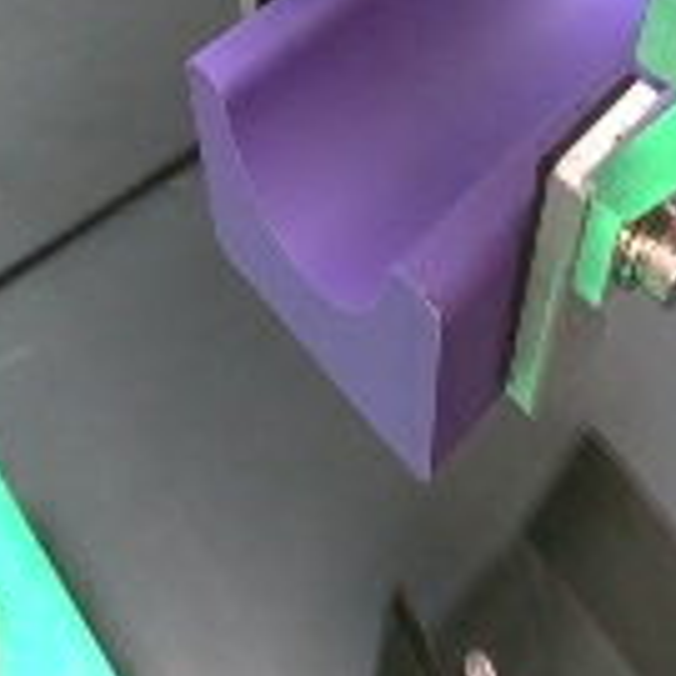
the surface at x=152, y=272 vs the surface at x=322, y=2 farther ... The surface at x=152, y=272
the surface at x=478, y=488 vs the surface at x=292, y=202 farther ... The surface at x=478, y=488
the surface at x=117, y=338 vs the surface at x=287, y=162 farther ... The surface at x=117, y=338
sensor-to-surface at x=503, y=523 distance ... 30.9 centimeters
